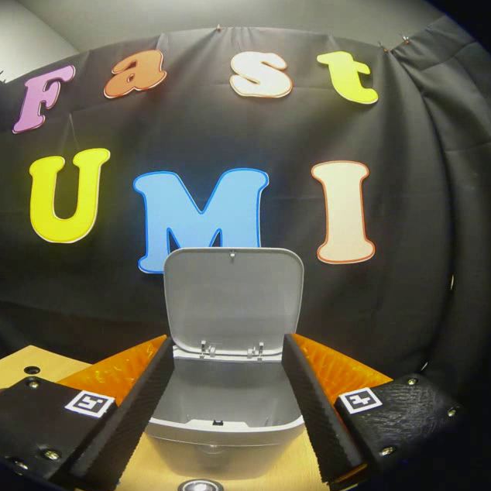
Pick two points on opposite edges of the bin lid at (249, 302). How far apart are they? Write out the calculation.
Physical size ≈ 18.5 cm
Edges: (166, 301), (301, 303)
Size in the image = sqrt((301 - 166)^2 + (303 - 301)^2) = 135 px
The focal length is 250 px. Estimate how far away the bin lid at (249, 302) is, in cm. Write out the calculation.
Distance from the camera = focal length * physical size / size in the image = 250 * 18.5 / 135 = 34.3 cm
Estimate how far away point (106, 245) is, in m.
0.603
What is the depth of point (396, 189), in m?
0.590
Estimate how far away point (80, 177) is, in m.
0.576
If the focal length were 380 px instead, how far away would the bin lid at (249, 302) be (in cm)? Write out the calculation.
Distance from the camera = focal length * physical size / size in the image = 380 * 18.5 / 135 = 52.1 cm
